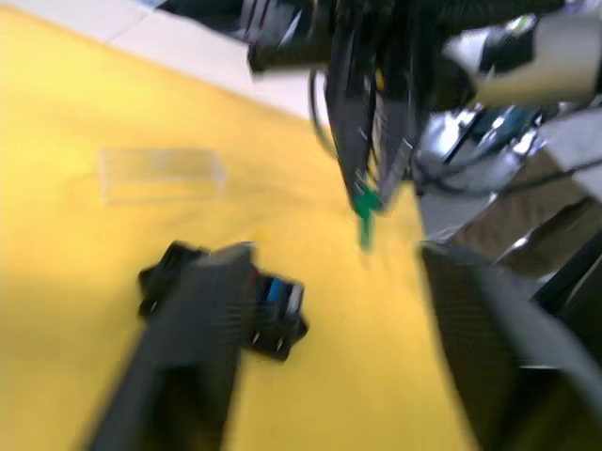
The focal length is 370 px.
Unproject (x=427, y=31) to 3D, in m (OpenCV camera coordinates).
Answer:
(0.041, -0.061, 0.118)

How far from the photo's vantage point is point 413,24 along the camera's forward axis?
119 mm

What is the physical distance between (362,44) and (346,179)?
4.8cm

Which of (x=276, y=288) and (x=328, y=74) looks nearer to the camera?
(x=328, y=74)

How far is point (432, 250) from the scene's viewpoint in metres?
0.098

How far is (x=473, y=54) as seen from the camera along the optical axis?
0.291 m

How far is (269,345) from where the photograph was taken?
0.215 m

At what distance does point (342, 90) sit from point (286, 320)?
0.138 metres

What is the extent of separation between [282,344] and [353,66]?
155 millimetres

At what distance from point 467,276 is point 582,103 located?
315 mm

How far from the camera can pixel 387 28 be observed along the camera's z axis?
0.404 feet

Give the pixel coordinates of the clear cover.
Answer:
[162, 175]

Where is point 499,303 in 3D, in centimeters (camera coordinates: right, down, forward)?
(3.6, 1.4, 6.6)

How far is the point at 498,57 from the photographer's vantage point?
28.7 centimetres

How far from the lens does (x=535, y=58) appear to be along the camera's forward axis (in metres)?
0.280

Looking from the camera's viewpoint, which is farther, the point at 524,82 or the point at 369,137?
the point at 524,82

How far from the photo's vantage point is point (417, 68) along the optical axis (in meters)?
0.116

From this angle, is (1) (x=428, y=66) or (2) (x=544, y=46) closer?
(1) (x=428, y=66)
